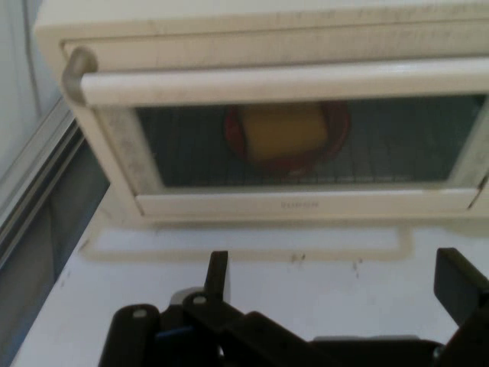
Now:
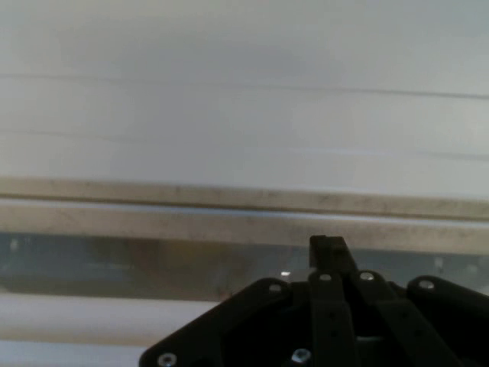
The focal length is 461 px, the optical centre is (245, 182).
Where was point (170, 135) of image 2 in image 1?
out of view
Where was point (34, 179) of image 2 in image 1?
[199, 21]
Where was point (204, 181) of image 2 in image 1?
[289, 12]
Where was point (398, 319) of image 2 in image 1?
on the gripper
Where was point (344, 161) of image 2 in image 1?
out of view
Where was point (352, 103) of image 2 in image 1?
out of view
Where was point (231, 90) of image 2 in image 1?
out of view
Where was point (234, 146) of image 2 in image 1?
out of view
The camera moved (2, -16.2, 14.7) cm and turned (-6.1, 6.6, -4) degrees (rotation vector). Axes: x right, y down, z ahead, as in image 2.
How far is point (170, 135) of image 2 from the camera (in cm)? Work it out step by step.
In image 1: out of view, so can't triangulate
Estimated depth ≈ 19.9 cm
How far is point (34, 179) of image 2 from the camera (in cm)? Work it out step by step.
In image 1: (199, 21)
Lens distortion: small
Corrected for the turn = (199, 21) rotated by (6.1, -6.6, 4) degrees = (155, -45)
Disparity in y = -45 − 179 = -224 px
Pixels from centre = -45 − 182 = -227 px
Depth = (focal length × move down − pixels from centre × move ahead) / disparity = (461 × (-16.2) − (-227) × 14.7) / (-224) = (-7468.2 − (-3336.9)) / (-224) = -4131.3 / (-224) = 18.4 cm
